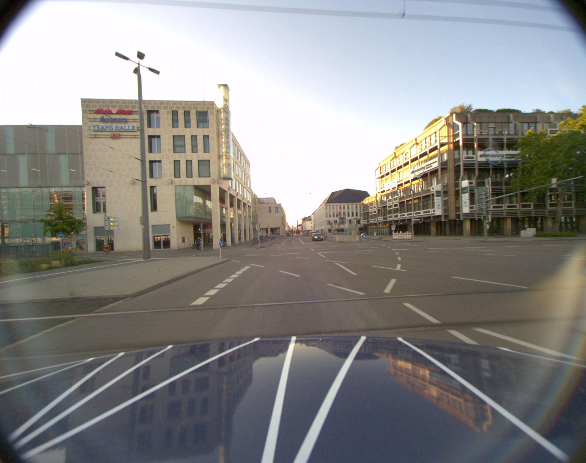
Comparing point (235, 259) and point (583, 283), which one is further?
point (235, 259)

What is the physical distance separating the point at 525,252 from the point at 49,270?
28598mm

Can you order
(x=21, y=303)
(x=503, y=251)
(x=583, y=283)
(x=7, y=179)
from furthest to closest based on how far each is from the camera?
(x=7, y=179)
(x=503, y=251)
(x=583, y=283)
(x=21, y=303)

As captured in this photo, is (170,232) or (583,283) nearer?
(583,283)

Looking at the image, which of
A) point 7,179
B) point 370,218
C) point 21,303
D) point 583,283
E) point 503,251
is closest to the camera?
point 21,303

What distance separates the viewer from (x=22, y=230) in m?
27.6

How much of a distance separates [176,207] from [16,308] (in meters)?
26.6

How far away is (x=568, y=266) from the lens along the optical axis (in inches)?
314

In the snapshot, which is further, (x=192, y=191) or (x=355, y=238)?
(x=355, y=238)

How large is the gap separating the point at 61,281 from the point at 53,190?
3330 centimetres

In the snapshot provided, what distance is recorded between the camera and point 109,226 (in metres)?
24.9

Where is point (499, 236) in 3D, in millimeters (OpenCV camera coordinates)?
(32126, 376, 32131)

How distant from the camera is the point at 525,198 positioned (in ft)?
122

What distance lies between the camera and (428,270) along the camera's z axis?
8181 mm

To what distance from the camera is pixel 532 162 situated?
27.2 m

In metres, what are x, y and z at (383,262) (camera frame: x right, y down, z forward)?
(4.58, 1.46, 10.49)

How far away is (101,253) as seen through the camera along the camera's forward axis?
2651 cm

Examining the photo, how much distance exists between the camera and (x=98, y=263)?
604 inches

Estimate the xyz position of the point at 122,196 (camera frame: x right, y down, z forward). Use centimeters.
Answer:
(-2369, -516, 2838)

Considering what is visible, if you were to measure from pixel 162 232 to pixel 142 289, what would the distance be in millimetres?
26684

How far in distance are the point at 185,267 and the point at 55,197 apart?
33405 mm

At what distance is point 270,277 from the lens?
25.7 ft

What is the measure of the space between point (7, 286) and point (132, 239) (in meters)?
24.3
